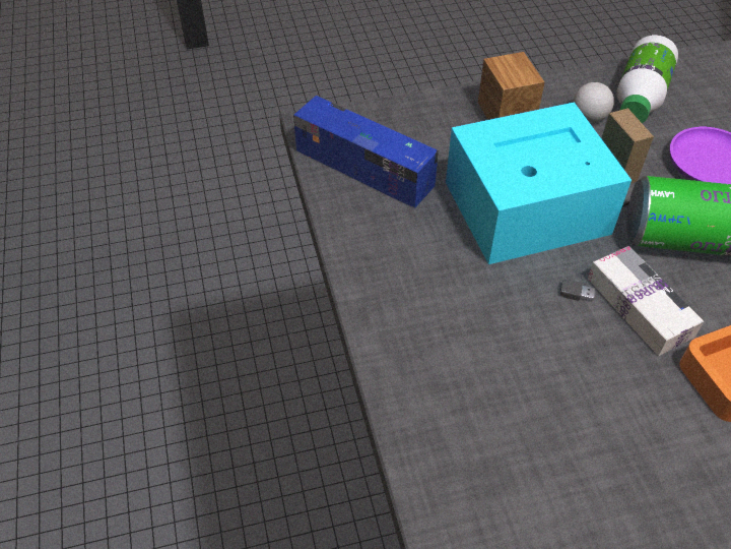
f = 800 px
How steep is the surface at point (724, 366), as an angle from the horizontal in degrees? 0
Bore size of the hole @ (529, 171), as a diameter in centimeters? 1.5
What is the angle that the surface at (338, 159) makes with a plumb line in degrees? 0
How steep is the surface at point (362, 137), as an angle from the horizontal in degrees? 0
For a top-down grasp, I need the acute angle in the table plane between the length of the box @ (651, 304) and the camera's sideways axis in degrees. 62
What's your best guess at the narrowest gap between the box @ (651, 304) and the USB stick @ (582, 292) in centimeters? 0.5
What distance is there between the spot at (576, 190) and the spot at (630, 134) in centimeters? 11.3
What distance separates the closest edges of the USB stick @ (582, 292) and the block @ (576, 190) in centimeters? 4.2
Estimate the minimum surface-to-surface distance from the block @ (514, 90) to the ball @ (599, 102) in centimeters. 4.2
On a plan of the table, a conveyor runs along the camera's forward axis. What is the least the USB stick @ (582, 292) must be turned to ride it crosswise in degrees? 16
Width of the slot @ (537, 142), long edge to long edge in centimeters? 2.2
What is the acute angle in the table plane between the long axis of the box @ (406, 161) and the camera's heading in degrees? 56
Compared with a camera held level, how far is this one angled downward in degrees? 51
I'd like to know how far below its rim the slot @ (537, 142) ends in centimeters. 0.6
